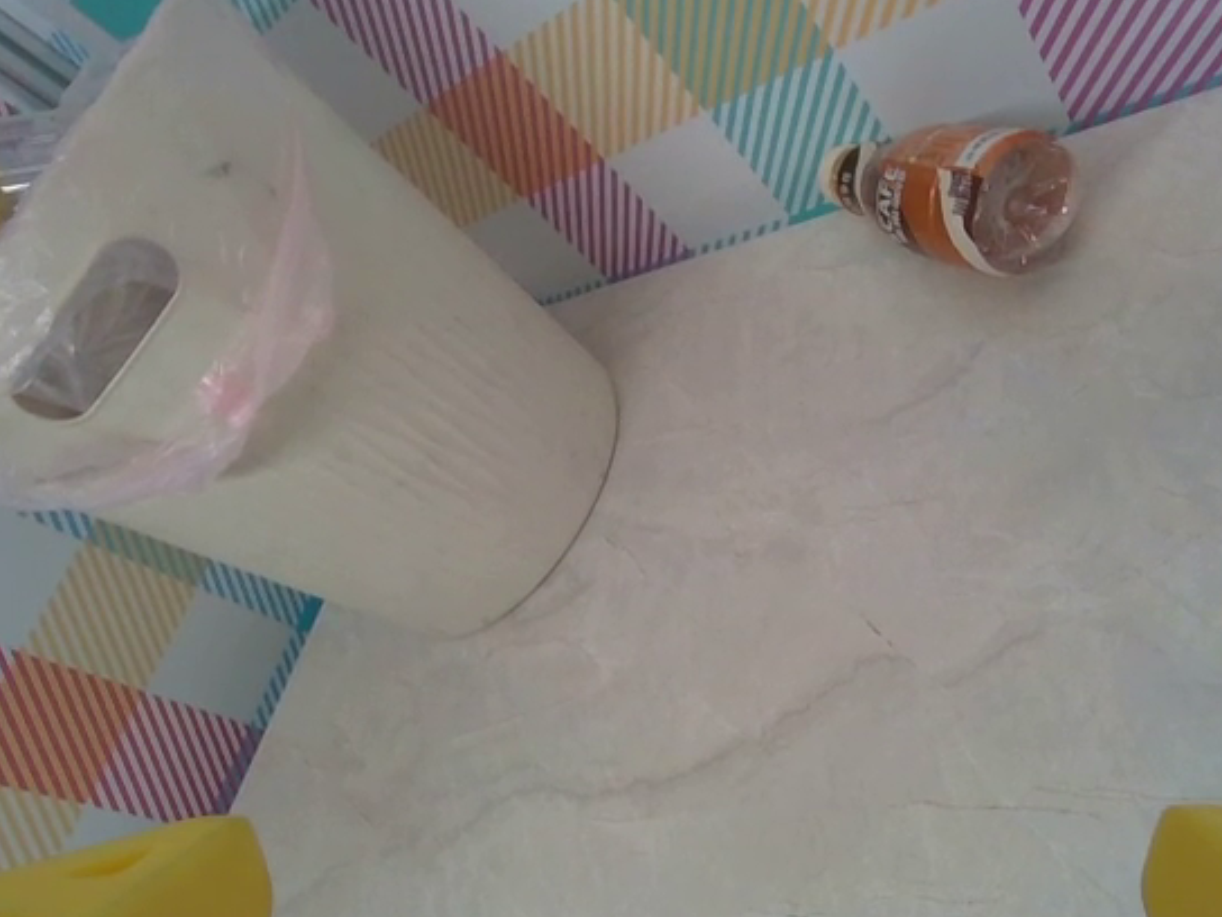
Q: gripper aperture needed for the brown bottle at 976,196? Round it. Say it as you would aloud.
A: six centimetres
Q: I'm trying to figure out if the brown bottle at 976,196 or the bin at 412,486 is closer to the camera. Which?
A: the brown bottle
